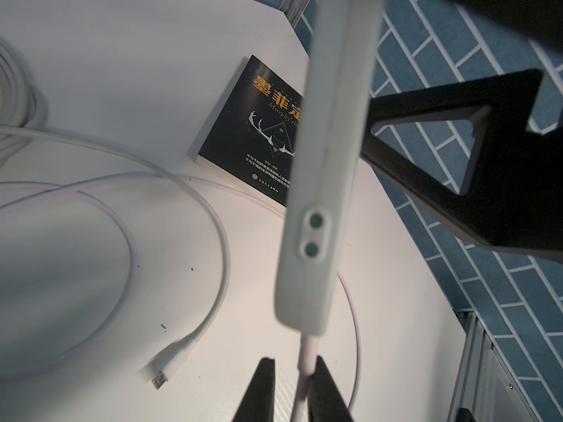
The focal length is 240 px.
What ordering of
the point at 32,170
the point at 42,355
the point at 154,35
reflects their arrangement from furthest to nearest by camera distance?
the point at 154,35 > the point at 32,170 > the point at 42,355

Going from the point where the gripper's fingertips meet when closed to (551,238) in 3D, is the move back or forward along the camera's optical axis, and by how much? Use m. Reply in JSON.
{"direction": "back", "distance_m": 0.021}

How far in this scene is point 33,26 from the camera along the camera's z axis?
21.0 cm

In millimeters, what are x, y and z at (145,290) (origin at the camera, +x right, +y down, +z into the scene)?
(-100, 55, 176)

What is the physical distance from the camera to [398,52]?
436mm

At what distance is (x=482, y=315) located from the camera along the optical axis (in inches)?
17.64

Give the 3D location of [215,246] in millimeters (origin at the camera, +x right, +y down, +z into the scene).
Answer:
(-60, 31, 218)

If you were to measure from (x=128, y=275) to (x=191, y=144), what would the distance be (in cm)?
13.1

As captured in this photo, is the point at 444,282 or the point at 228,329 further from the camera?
the point at 444,282

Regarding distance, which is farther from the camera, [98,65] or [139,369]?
[98,65]

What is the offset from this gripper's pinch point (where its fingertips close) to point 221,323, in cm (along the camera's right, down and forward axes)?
(-5.4, 3.2, 10.1)

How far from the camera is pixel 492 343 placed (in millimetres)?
456

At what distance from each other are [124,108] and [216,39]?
18.1 cm

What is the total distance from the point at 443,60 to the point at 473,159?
1.422ft

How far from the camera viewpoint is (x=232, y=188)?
0.820ft

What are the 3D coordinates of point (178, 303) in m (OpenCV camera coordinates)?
(-0.079, 0.067, 0.184)

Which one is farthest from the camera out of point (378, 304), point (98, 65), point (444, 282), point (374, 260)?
point (444, 282)

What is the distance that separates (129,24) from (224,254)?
249mm

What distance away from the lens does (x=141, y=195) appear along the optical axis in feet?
0.661

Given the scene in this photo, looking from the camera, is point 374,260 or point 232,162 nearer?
point 232,162

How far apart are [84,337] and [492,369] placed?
62.0cm

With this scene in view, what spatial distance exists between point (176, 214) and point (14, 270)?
0.320 feet

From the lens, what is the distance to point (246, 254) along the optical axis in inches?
9.13

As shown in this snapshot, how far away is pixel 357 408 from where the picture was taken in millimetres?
235

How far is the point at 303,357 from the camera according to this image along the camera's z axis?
0.076 meters

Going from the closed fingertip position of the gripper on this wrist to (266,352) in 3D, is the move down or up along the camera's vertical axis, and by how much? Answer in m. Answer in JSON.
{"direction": "down", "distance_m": 0.062}

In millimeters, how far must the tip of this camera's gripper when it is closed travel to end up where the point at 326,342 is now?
175
